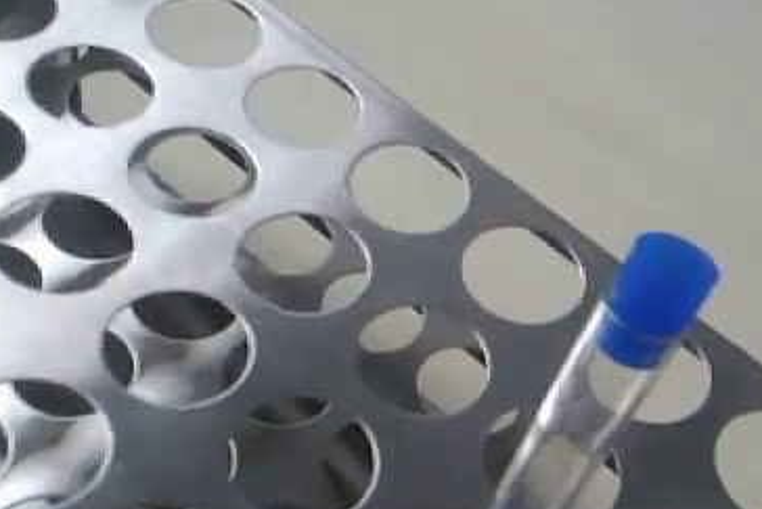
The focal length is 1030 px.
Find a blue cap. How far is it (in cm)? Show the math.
Position in the image: (666, 281)
Edges: (621, 360), (687, 241)
Apparent span = √((687 − 621)² + (360 − 241)²) = 136 px
Actual span ≈ 1.8 cm
Distance = focal length × actual span ÷ apparent span = 1030 × 1.8 ÷ 136 = 13.6 cm
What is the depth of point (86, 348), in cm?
14.9
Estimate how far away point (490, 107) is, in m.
0.338
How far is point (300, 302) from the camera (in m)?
0.170
